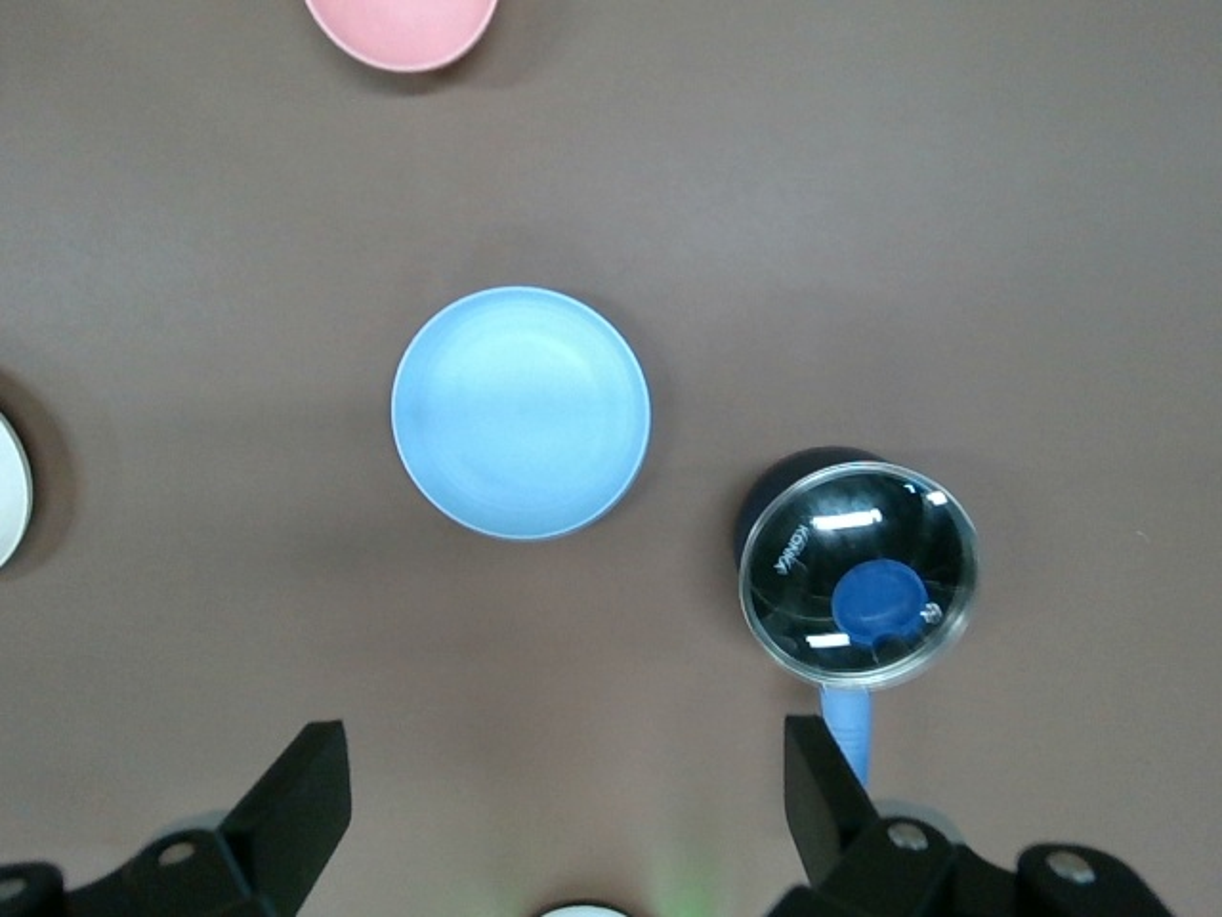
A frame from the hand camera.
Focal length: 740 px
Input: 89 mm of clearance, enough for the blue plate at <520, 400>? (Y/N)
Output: N.
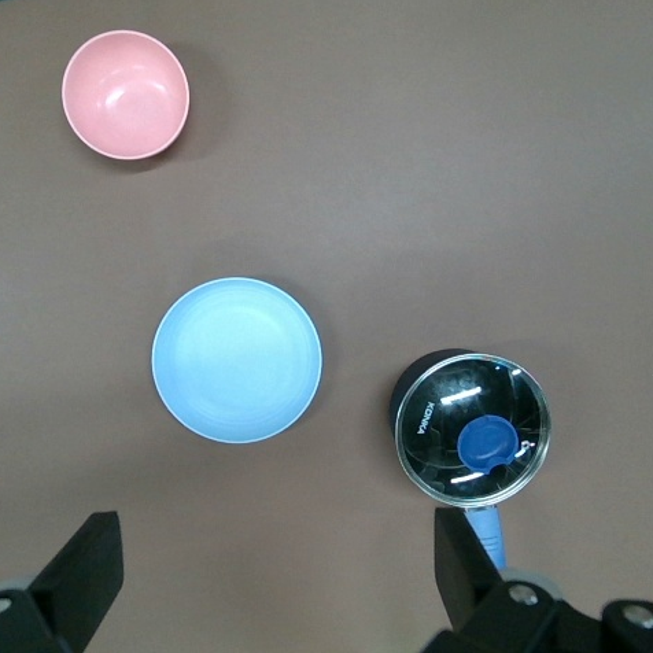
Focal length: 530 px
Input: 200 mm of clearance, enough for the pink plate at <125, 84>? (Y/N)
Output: Y.
